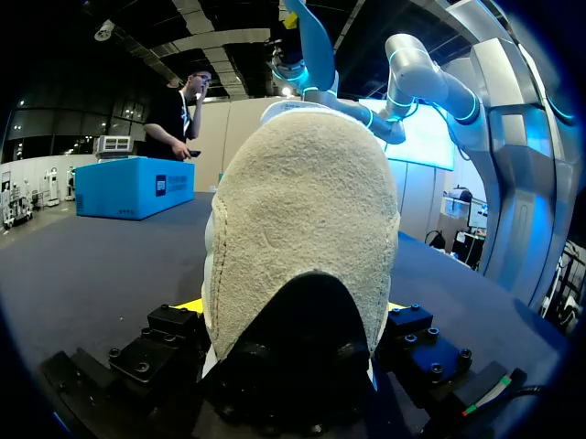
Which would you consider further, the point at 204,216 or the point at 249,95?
the point at 249,95

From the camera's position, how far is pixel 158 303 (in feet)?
0.407

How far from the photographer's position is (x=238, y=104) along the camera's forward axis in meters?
2.064

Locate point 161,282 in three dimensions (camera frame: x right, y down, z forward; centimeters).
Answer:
(-12.9, 5.8, 15.4)

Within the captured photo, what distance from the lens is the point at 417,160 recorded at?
1505 millimetres

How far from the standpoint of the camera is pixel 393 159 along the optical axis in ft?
5.438

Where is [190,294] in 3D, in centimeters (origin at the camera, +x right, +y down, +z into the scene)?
(-8.9, 6.3, 14.7)

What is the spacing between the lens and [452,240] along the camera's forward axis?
2041 millimetres

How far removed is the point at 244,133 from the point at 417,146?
1.941 metres

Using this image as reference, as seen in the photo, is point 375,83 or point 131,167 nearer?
point 131,167

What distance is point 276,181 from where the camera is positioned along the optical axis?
5.5cm

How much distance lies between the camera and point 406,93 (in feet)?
1.139

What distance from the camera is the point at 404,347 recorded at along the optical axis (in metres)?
0.051

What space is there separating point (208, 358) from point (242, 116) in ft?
8.284

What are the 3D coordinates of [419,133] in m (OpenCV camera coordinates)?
(1.256, -0.882, 1.440)

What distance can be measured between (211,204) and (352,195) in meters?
0.624

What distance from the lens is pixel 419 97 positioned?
335 mm

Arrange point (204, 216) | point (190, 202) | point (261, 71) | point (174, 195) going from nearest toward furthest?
1. point (204, 216)
2. point (174, 195)
3. point (190, 202)
4. point (261, 71)

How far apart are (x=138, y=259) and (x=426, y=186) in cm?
278.9

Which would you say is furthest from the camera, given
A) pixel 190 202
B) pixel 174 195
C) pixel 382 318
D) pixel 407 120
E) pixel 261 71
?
pixel 261 71

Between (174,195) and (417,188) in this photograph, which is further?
(417,188)

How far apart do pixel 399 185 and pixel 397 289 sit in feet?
7.978
